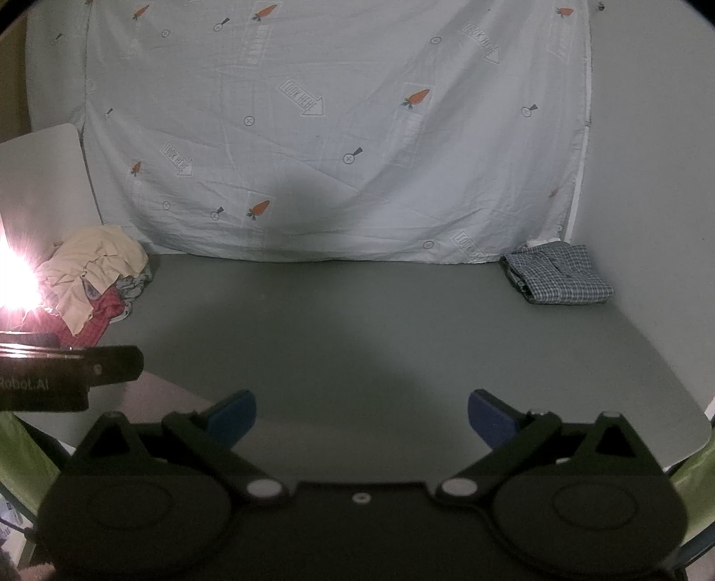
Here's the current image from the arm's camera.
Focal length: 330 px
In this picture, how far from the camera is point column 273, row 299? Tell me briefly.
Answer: Its depth is about 765 millimeters.
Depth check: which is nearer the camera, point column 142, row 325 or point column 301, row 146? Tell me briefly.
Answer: Point column 142, row 325 is closer.
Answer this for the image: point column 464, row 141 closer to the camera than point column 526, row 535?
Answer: no
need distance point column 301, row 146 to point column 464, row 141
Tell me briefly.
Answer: Roughly 429 millimeters in a straight line.
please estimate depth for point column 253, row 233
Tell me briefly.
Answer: I'd say 894 millimeters.
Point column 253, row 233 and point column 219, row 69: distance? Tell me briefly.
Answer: They're about 525 millimeters apart.
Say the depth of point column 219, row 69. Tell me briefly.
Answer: Approximately 702 millimeters.
